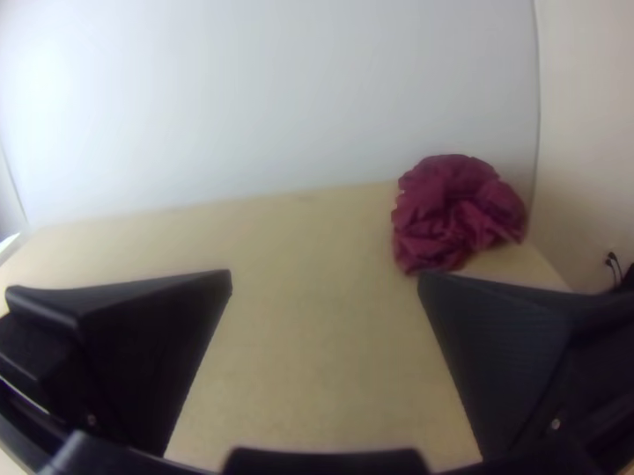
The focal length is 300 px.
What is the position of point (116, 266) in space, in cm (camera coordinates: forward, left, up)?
(43.9, 34.5, -6.1)

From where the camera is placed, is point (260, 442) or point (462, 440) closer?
point (462, 440)

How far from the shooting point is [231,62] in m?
0.559

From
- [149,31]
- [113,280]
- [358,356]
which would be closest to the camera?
[358,356]

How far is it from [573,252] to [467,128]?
48.3cm

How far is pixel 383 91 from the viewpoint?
0.587m

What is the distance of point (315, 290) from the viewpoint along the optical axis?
0.340 meters

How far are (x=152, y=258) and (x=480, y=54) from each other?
78.8 cm

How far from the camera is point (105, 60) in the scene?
53.6cm

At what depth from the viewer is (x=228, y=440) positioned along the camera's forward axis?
19.5cm

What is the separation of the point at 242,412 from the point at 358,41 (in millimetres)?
653

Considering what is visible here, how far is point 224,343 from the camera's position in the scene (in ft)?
0.946

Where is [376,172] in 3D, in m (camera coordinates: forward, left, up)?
(0.692, -0.140, 0.151)

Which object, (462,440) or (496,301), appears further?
(462,440)

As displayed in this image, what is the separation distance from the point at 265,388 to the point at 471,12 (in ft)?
2.527

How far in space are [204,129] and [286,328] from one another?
540mm

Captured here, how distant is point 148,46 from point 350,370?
75.9 cm

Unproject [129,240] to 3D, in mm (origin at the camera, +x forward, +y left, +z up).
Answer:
(518, 370, -16)

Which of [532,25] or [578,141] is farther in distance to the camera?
[578,141]

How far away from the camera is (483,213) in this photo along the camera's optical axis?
0.332 meters

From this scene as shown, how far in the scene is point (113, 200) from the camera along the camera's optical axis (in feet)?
2.483

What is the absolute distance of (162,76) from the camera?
1.869ft

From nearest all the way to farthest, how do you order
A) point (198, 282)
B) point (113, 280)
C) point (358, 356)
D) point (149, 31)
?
point (198, 282)
point (358, 356)
point (113, 280)
point (149, 31)
